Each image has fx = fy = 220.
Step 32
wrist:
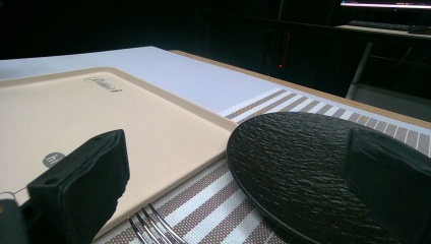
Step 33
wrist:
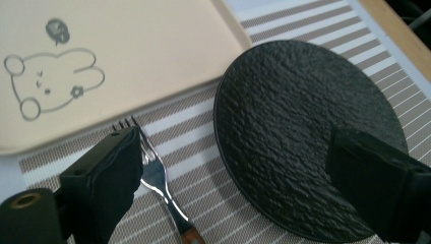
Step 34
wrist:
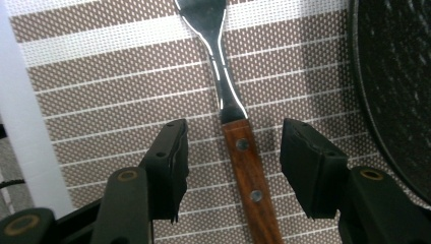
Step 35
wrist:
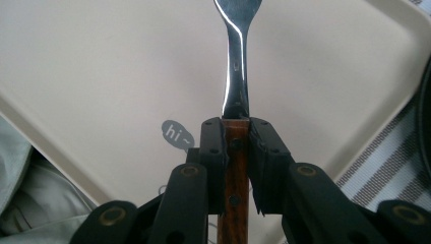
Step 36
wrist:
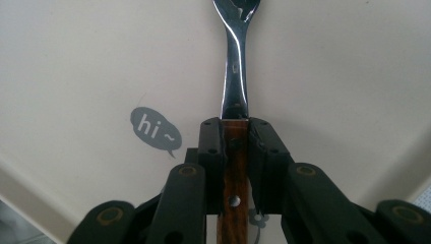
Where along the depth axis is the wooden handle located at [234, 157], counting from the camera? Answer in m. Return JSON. {"result_m": 0.090}
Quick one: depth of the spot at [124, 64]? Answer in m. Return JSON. {"result_m": 0.119}
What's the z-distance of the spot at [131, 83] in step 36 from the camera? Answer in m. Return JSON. {"result_m": 0.120}
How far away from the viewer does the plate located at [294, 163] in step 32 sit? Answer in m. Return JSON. {"result_m": 0.230}
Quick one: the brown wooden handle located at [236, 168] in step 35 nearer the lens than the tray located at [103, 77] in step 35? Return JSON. {"result": true}
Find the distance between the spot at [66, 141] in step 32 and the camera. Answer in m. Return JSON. {"result_m": 0.245}
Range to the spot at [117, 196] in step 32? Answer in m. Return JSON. {"result_m": 0.079}
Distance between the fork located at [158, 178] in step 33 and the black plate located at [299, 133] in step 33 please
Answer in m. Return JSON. {"result_m": 0.146}
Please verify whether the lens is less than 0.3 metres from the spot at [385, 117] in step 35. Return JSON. {"result": true}
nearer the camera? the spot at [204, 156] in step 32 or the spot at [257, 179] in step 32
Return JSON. {"result": "spot at [257, 179] in step 32"}
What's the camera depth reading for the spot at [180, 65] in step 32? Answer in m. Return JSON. {"result_m": 0.564}
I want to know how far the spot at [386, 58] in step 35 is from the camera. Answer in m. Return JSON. {"result_m": 0.166}
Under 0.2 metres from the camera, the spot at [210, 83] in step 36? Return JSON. {"result": true}
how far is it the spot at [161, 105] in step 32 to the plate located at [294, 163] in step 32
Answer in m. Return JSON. {"result_m": 0.212}
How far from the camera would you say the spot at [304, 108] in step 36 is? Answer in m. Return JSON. {"result_m": 0.109}
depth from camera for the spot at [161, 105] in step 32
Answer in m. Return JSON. {"result_m": 0.343}
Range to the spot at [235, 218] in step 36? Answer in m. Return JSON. {"result_m": 0.094}
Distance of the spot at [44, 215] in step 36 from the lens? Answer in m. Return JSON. {"result_m": 0.129}
